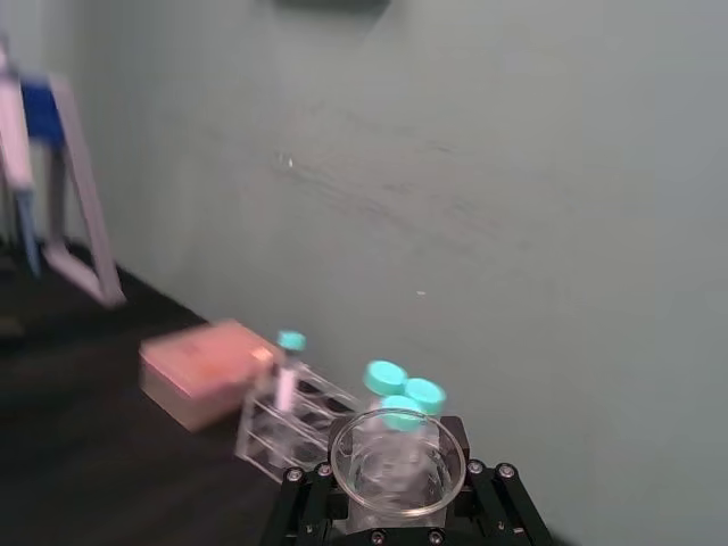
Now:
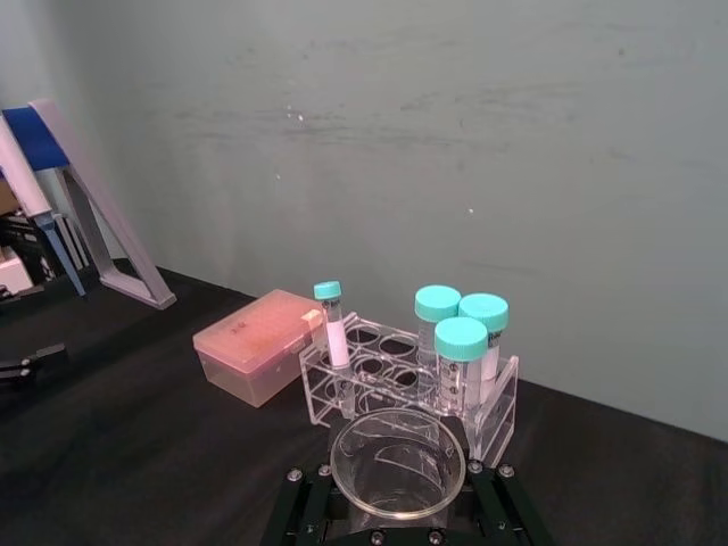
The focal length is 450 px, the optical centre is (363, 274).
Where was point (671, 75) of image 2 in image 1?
[605, 236]
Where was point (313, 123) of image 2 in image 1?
[301, 172]
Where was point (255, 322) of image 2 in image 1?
[208, 348]
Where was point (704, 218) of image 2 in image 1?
[606, 357]
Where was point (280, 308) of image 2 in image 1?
[234, 341]
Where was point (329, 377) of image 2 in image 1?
[270, 418]
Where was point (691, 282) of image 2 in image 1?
[585, 407]
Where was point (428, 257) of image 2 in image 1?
[371, 323]
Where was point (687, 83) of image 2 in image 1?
[615, 246]
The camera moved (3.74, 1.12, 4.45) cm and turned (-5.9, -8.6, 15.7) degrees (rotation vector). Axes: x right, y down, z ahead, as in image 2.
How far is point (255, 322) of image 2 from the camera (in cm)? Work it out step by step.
Same point in image 1: (208, 348)
Lens distortion: small
Without the rotation = (208, 348) rotated by (5.9, 8.6, -15.7) degrees = (299, 328)
Parallax in x = 299 - 255 = 44 px
Pixels from centre = 299 - 363 = -64 px
Depth = (focal length * move right - pixels from centre * move ahead) / parallax = (450 * 3.74 - (-64) * 4.45) / 44 = (1683 - (-284.8)) / 44 = 1967.8 / 44 = 44.7 cm
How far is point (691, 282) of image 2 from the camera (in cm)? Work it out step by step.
Same point in image 1: (585, 407)
Lens distortion: small
Without the rotation = (585, 407) rotated by (5.9, 8.6, -15.7) degrees = (695, 290)
Parallax in y = 290 - 282 = 8 px, too small to triangulate
Depth ~ 55.0 cm
